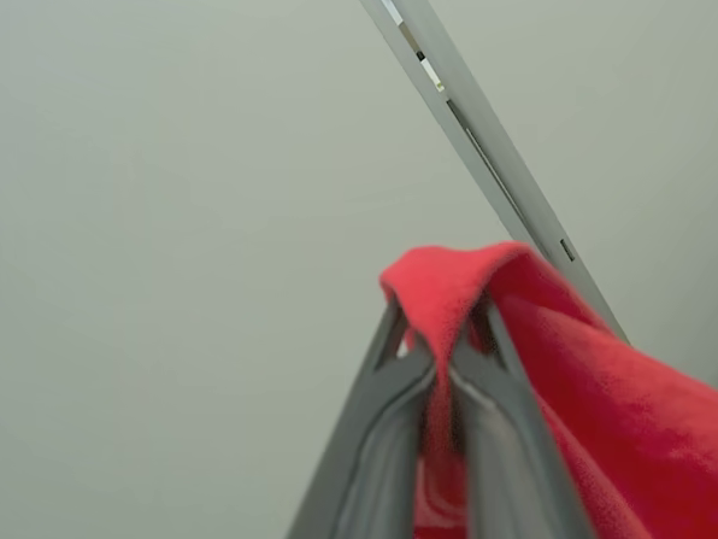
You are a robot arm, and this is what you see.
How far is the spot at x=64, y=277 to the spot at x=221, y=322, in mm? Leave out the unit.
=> 144
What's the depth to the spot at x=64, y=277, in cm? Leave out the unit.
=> 54.8
